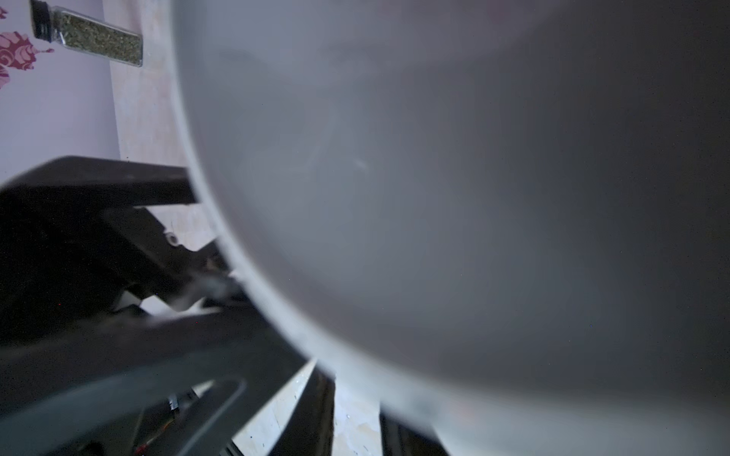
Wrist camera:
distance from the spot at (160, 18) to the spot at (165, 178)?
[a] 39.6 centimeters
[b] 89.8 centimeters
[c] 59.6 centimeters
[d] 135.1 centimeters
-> a
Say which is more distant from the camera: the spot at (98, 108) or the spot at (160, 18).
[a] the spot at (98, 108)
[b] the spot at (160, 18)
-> a
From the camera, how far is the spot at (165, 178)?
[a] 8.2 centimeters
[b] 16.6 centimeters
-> a
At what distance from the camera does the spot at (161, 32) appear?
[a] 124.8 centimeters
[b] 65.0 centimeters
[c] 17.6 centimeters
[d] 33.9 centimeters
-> d
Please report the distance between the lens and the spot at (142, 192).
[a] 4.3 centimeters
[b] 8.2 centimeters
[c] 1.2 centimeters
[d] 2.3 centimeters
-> b
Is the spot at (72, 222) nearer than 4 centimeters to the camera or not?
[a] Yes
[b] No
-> b
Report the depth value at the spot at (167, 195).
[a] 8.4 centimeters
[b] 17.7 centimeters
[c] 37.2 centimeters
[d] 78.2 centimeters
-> a
